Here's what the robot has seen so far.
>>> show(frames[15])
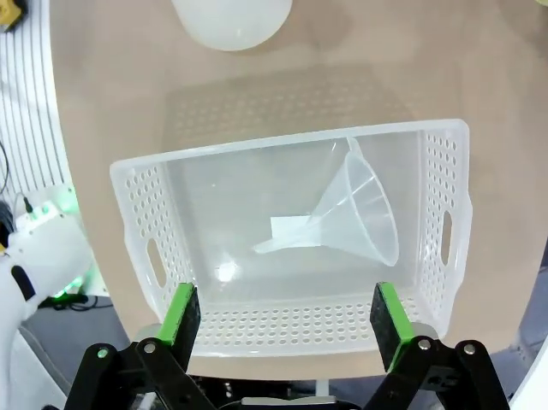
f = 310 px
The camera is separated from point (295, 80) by 26.4 centimeters.
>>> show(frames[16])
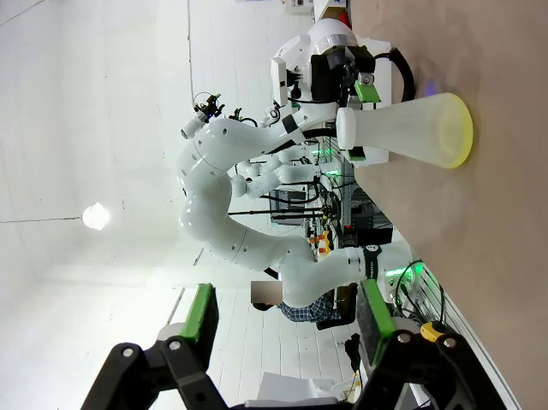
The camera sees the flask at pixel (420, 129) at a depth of 36.0 centimeters.
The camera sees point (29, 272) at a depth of 361.0 centimeters.
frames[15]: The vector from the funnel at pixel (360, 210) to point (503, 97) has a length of 19.9 centimeters.
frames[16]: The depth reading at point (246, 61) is 418.5 centimeters.
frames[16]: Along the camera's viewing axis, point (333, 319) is 260.3 centimeters out.
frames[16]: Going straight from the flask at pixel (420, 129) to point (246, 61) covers 439.8 centimeters.
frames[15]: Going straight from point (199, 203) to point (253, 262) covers 8.6 centimeters.
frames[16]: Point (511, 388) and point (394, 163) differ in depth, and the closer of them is point (511, 388).
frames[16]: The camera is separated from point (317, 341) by 300.4 centimeters.
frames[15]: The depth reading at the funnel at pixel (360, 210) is 30.1 centimeters.
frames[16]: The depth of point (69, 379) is 220.4 centimeters.
